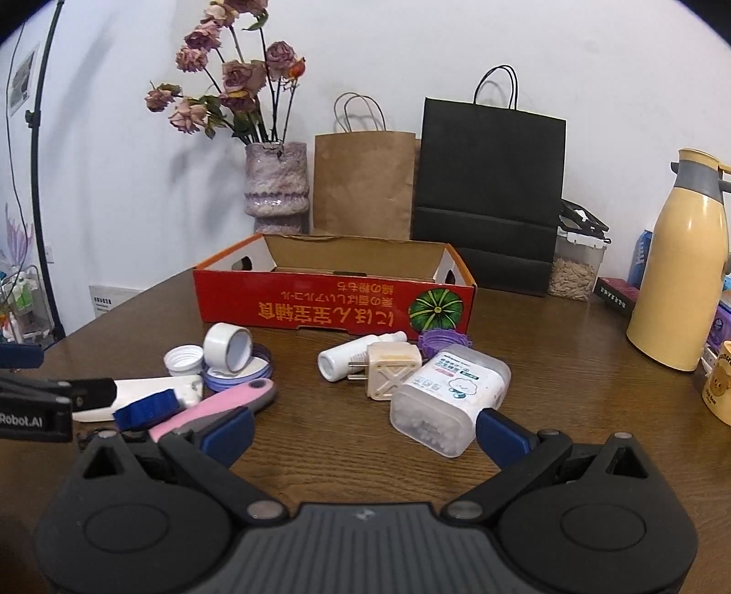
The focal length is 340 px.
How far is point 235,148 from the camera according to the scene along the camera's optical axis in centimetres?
68.8

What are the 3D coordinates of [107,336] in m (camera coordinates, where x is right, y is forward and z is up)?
(-0.344, 0.356, -0.008)

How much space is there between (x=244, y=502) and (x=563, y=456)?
78mm

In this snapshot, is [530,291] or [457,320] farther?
[530,291]

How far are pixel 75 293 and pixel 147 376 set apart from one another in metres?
1.294

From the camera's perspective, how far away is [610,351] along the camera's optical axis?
383 mm

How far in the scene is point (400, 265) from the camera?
57.7 centimetres

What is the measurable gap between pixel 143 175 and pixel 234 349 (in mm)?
855

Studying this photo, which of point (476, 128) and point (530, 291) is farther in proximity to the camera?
point (530, 291)

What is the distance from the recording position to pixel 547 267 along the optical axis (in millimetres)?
538

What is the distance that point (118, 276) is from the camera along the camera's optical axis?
0.946m

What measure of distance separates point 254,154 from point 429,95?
1.205ft

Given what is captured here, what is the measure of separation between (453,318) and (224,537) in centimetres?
34.7

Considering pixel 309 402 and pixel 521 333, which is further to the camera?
pixel 521 333

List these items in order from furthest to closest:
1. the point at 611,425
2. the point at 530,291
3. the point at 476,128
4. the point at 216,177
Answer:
the point at 216,177
the point at 530,291
the point at 476,128
the point at 611,425

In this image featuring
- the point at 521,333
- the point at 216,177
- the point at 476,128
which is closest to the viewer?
the point at 521,333

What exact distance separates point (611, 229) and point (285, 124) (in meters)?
0.730

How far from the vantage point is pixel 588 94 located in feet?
1.522

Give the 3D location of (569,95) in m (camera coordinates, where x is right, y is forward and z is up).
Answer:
(0.417, 0.479, 0.484)

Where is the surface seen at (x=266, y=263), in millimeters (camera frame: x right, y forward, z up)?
(-174, 564, 115)

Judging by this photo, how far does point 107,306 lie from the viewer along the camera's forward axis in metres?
1.004

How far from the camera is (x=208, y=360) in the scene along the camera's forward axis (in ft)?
0.927

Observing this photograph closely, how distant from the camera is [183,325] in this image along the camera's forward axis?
1.293 feet
